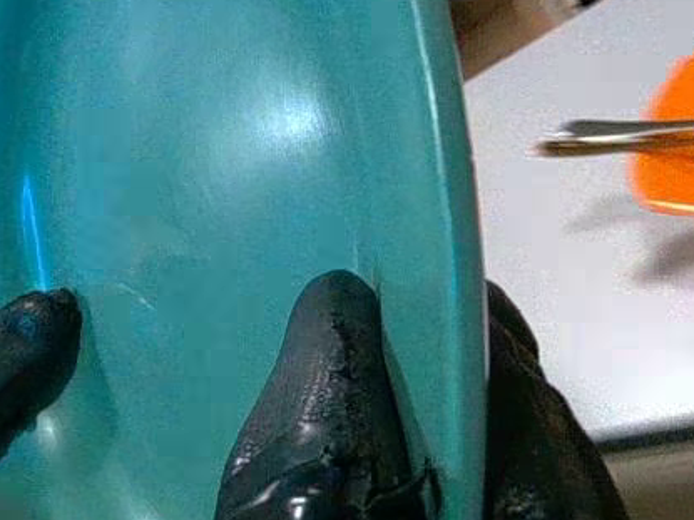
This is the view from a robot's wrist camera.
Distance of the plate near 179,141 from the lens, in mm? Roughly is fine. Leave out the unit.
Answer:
138
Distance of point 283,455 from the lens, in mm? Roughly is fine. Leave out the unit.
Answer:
62
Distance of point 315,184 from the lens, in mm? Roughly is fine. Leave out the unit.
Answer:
107
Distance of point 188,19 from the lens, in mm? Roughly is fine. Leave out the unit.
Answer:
130
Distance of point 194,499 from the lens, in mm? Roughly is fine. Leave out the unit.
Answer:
149
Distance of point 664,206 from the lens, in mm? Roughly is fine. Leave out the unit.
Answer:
314
